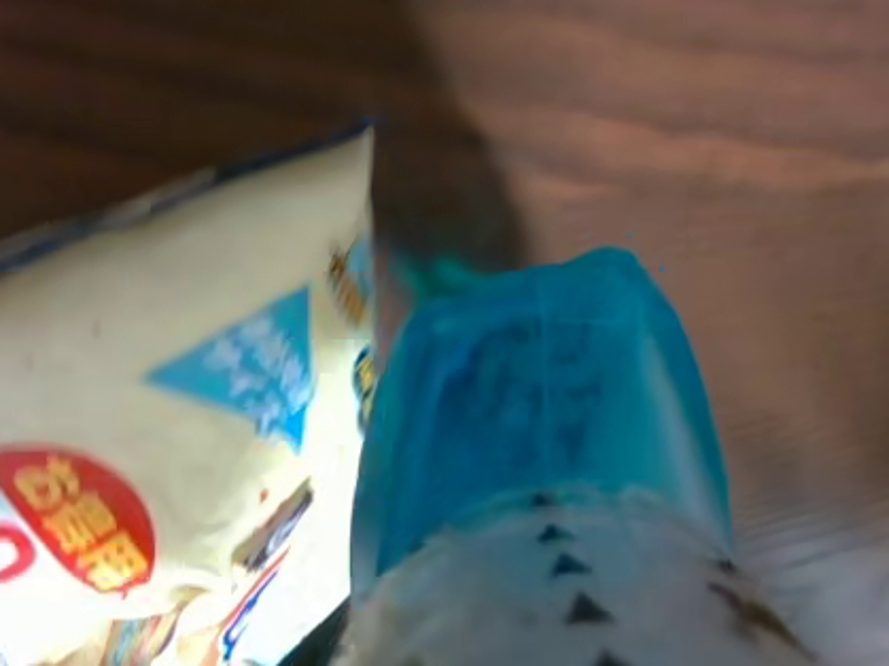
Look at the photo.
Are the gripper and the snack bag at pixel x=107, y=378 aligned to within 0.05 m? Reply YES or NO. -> NO
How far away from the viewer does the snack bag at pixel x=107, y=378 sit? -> approx. 0.11 m
